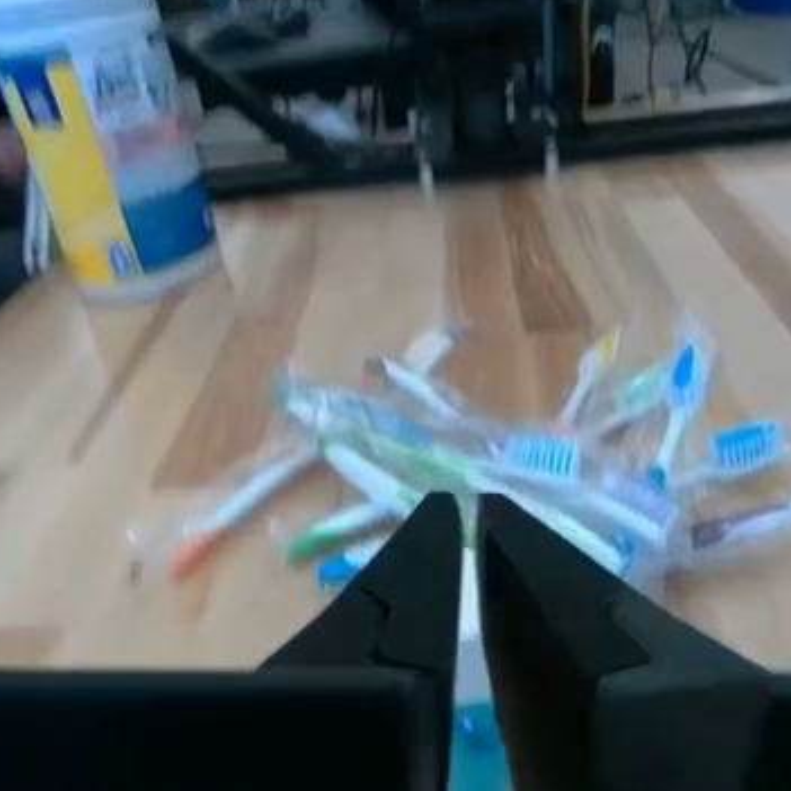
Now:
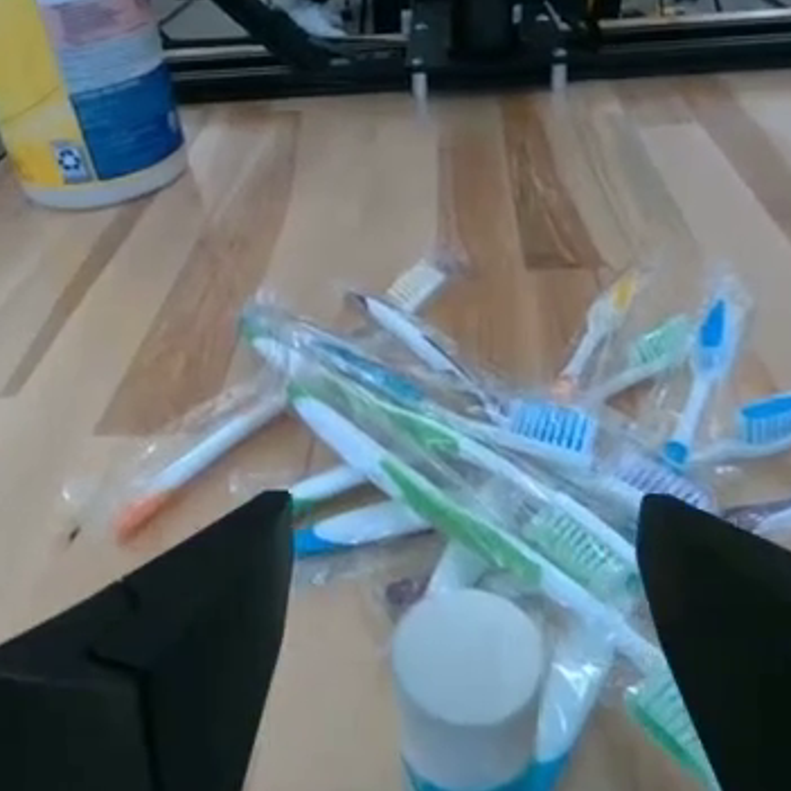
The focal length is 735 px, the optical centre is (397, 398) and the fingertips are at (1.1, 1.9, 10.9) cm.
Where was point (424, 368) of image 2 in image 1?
[435, 418]
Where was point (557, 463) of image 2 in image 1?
[549, 486]
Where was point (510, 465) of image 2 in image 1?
[510, 491]
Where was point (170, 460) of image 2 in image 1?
[217, 507]
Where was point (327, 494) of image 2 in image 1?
[356, 525]
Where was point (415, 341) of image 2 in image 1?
[427, 396]
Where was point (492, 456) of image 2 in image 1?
[494, 485]
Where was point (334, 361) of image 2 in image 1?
[357, 415]
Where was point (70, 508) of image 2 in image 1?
[132, 552]
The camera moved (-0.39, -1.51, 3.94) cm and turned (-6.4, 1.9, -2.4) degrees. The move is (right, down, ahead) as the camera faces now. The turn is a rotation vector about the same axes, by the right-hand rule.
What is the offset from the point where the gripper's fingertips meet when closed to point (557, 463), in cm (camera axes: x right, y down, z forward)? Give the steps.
Same point in image 1: (549, 486)
Lens distortion: small
Without the rotation = (549, 486) rotated by (6.4, -1.9, 2.4) degrees = (521, 409)
Parallax in y = 409 - 463 = -54 px
Pixels from centre = 409 - 398 = 11 px
Depth = (focal length * move down - pixels from centre * move ahead) / parallax = (735 * (-1.51) - 11 * 3.94) / (-54) = (-1109.85 - 43.34) / (-54) = -1153.19 / (-54) = 21.4 cm
Right of the camera = (x - centre x) * depth / focal length = (557 - 397) * 21.4 / 735 = 4.7 cm
Down from the camera = (y - centre y) * depth / focal length = (463 - 398) * 21.4 / 735 = 1.9 cm
From the fingertips = (right, down, depth) - fingertips = (4.7, 1.9, 21.4) - (1.1, 1.9, 10.9) = (3.6, 0.0, 10.5) cm
Would closing now pinch that exact spot? no
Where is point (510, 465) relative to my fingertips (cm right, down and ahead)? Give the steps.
Same point in image 1: (510, 491)
Lens distortion: small
Without the rotation = (510, 491) rotated by (6.4, -1.9, 2.4) degrees = (482, 412)
Parallax in y = 412 - 465 = -53 px
Pixels from centre = 412 - 398 = 14 px
Depth = (focal length * move down - pixels from centre * move ahead) / parallax = (735 * (-1.51) - 14 * 3.94) / (-53) = (-1109.85 - 55.16) / (-53) = -1165.01 / (-53) = 22.0 cm
Right of the camera = (x - centre x) * depth / focal length = (510 - 397) * 22.0 / 735 = 3.4 cm
Down from the camera = (y - centre y) * depth / focal length = (465 - 398) * 22.0 / 735 = 2.0 cm
From the fingertips = (right, down, depth) - fingertips = (3.4, 2.0, 22.0) - (1.1, 1.9, 10.9) = (2.3, 0.1, 11.1) cm
Would closing now pinch that exact spot? no
